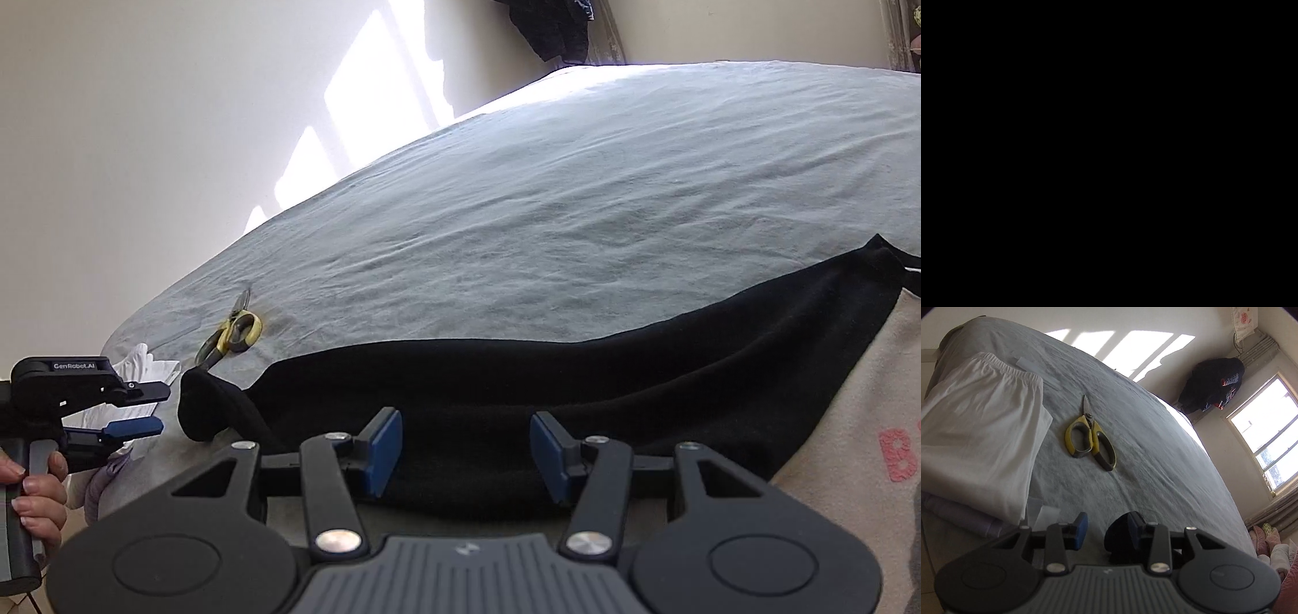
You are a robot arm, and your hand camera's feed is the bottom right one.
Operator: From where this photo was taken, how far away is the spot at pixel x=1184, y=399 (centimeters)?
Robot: 204.4
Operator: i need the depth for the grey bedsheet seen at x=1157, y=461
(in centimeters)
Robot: 44.7
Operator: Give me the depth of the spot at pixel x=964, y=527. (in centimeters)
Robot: 9.5
